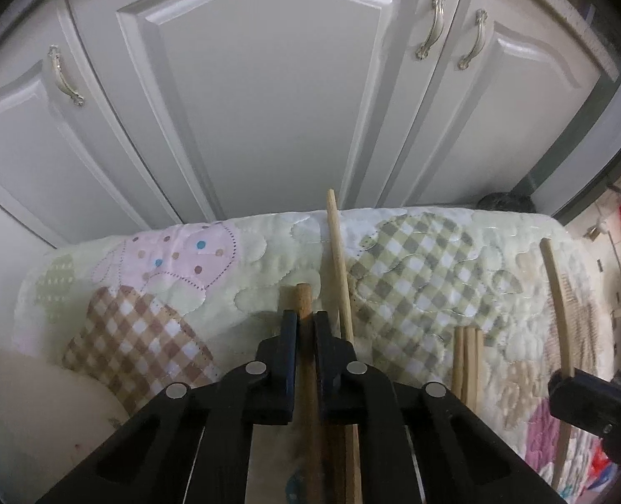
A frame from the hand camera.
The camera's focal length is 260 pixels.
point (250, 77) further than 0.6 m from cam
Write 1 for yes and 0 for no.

0

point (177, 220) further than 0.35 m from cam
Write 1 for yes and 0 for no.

1

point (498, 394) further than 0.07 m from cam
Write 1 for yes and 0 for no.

1

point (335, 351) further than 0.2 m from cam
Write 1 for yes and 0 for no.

0

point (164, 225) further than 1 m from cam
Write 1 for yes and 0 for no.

0

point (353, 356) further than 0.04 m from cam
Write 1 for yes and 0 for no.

1

